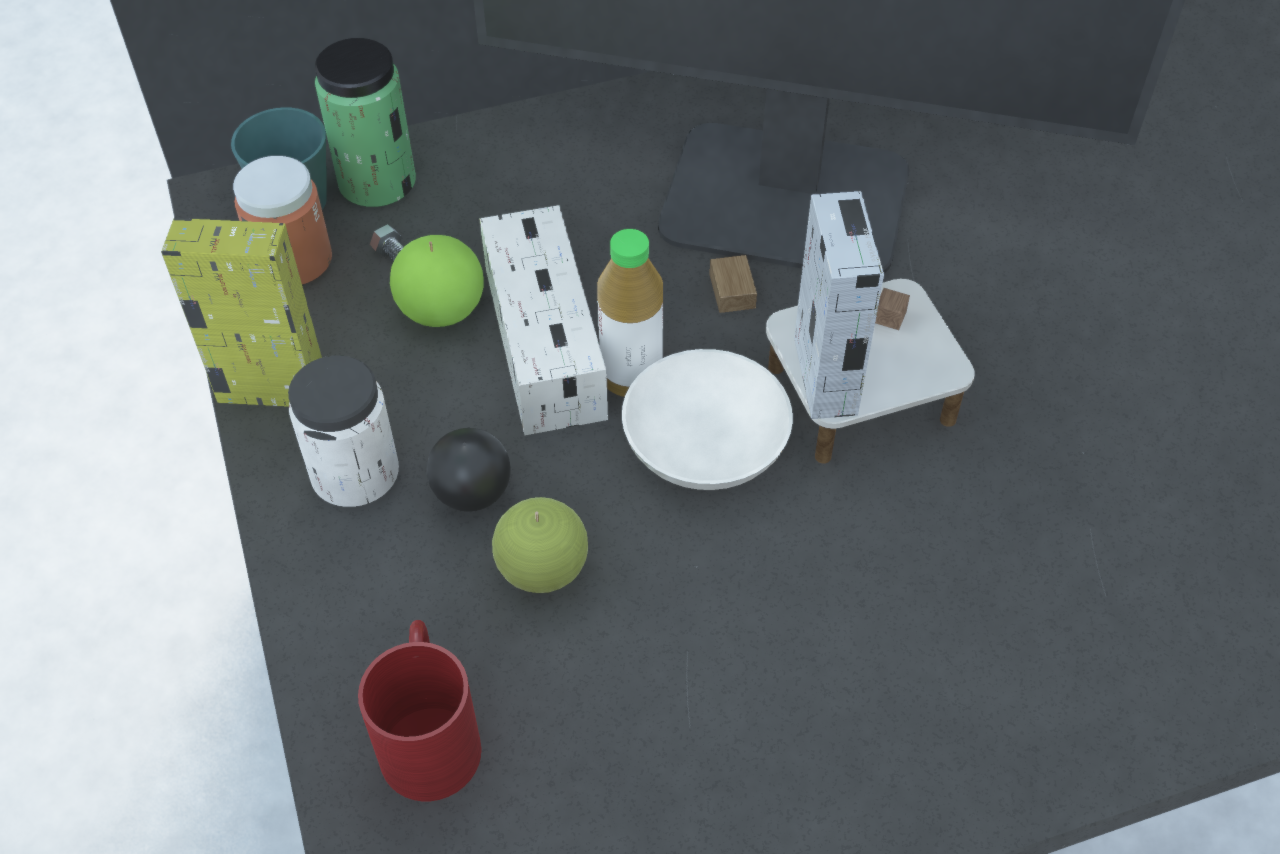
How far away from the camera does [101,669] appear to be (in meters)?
2.03

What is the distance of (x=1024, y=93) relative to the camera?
4.040ft

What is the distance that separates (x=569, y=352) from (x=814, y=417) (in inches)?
8.11

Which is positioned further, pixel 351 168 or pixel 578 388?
pixel 351 168

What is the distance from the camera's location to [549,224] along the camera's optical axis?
1.28 meters

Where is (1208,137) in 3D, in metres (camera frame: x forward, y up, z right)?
(1.451, 0.287, 0.563)

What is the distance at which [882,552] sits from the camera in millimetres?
1158

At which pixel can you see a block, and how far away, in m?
(733, 284), 1.305 m

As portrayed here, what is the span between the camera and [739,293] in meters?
1.30

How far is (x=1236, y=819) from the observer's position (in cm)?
189.2

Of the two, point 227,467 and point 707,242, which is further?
point 707,242

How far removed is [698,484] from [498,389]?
215mm

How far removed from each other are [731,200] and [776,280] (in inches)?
4.01

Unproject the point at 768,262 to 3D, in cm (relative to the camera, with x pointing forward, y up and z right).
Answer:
(134.7, 15.1, 11.8)

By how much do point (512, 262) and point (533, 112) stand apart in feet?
0.93

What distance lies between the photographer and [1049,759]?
105.1cm

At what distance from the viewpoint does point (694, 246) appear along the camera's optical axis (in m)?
1.35

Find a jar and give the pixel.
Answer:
(343, 430)
